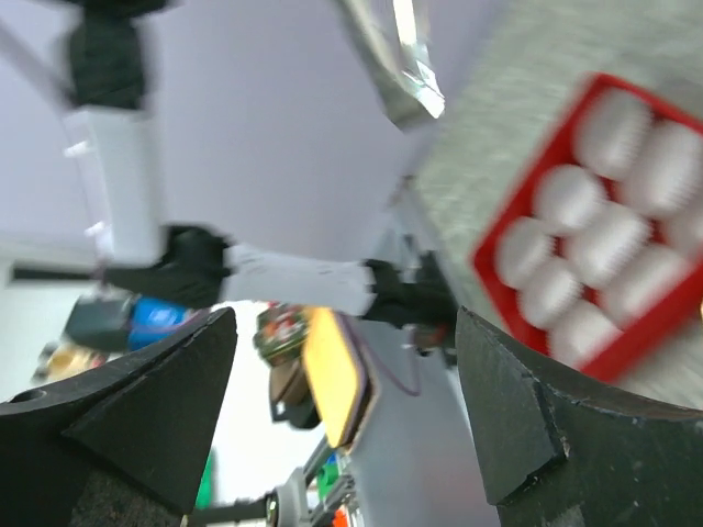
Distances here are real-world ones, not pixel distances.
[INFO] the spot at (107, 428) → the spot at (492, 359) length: 3.2in
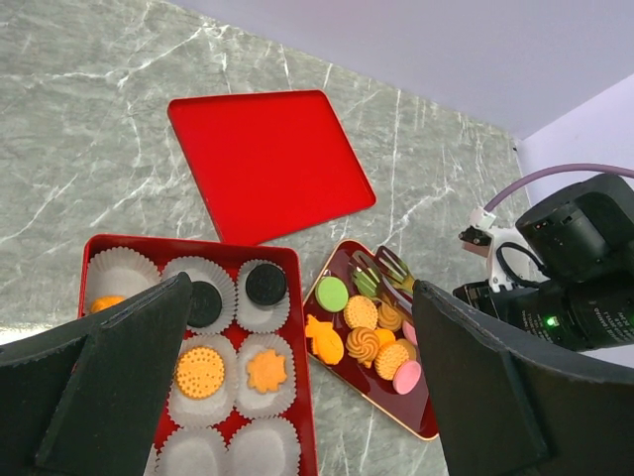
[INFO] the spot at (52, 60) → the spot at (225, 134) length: 7.7in
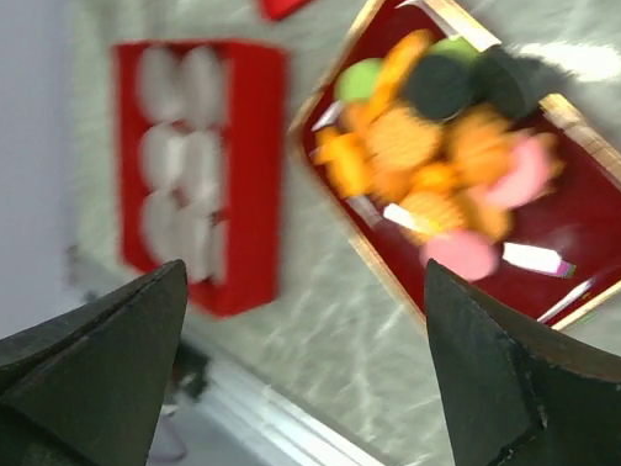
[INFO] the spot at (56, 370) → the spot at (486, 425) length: 3.0in
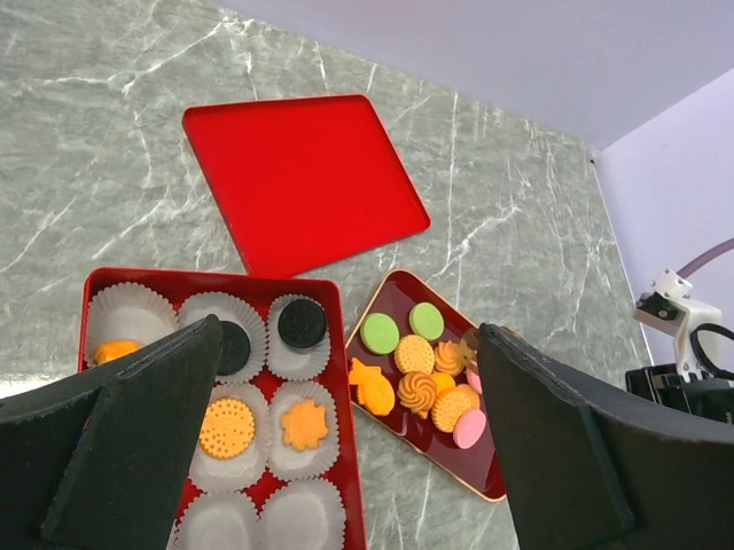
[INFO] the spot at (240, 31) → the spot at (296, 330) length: 14.7in
